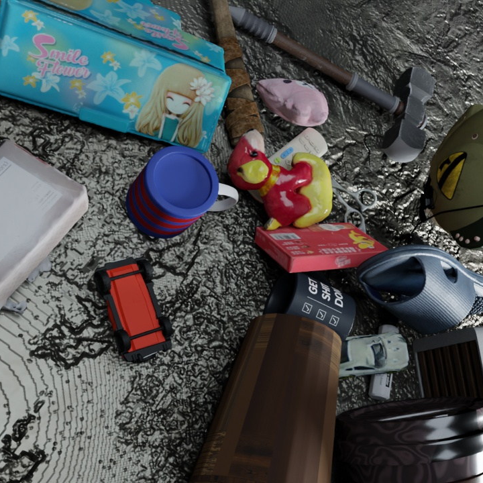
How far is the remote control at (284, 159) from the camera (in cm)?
74.9
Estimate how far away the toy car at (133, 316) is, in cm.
59.4
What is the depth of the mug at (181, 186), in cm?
64.4
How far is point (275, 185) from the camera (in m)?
0.67
